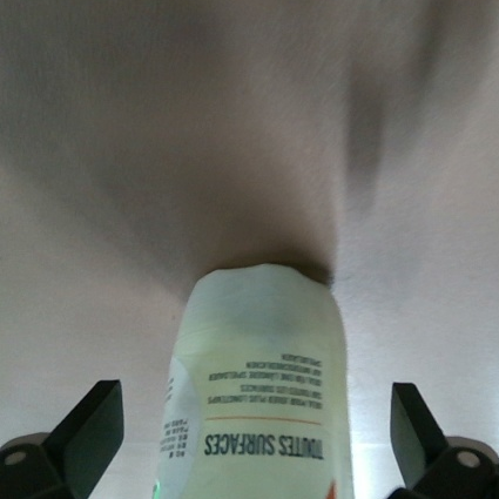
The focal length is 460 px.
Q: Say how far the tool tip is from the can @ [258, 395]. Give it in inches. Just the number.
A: 0.8
